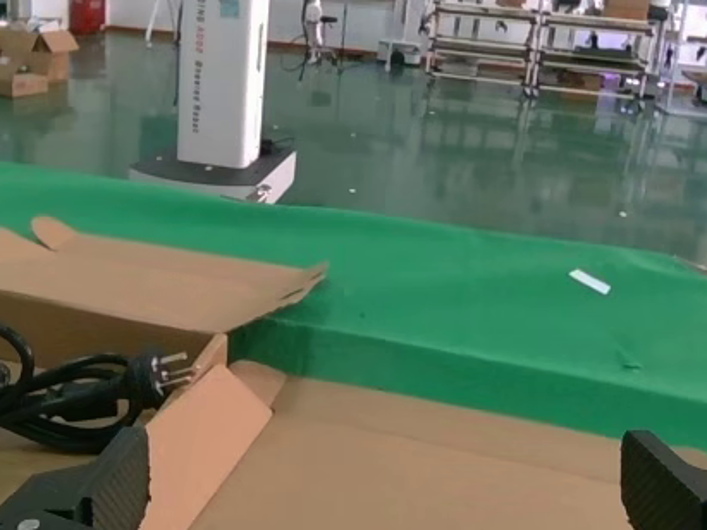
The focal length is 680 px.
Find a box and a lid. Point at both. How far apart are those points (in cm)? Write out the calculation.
Box: at (623, 6), depth: about 562.1 cm
Lid: at (136, 281), depth: about 57.6 cm
Offset in the image plane: about 296.7 cm
Depth offset = 562.1 - 57.6 = 504.5 cm
Distance = sqrt(offset in the image plane^2 + depth offset^2) = sqrt(296.7^2 + 504.5^2) = 585.3 cm
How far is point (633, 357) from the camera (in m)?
0.53
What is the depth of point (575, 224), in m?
3.10
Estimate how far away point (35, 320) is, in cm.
46.7
